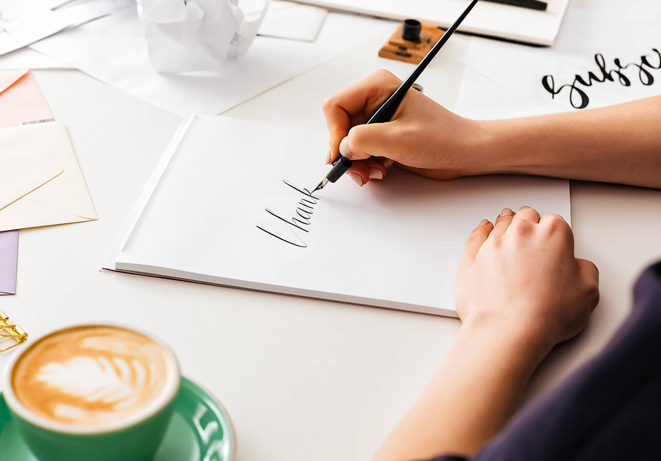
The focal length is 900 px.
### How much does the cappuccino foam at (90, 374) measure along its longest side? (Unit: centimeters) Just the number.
7.9

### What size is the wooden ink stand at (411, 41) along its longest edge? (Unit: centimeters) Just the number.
6.1

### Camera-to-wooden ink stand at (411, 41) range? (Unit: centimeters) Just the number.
81.5

